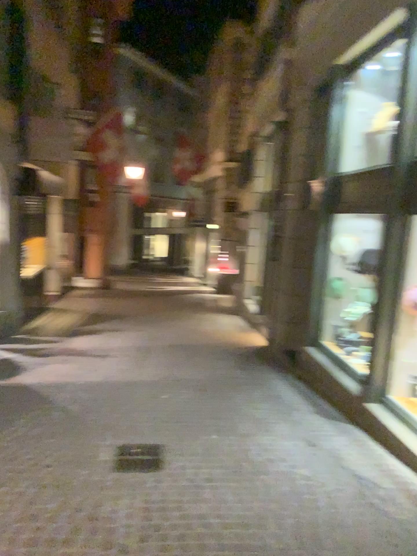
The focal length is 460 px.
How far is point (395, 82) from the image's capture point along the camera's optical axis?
4395 millimetres

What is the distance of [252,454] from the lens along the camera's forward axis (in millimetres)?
3861

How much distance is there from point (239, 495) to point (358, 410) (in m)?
1.90

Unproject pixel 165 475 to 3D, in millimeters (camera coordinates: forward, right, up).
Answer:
(3428, -317, -1515)

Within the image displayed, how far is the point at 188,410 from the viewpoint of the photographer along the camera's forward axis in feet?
15.8

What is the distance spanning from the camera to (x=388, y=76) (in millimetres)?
4566

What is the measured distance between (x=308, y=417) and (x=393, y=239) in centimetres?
200

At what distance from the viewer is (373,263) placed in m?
4.66

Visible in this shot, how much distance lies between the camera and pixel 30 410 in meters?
4.51

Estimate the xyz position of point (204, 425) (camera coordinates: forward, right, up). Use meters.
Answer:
(4.44, -0.03, -1.48)

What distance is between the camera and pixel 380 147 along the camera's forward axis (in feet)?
14.9

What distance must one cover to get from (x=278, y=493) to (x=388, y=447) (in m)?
1.31

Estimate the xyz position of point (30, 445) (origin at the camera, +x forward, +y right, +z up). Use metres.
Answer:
(3.79, -1.46, -1.42)

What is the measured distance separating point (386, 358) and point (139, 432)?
2.53 m

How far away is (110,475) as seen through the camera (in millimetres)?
3387

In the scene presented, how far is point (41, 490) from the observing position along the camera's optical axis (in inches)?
122
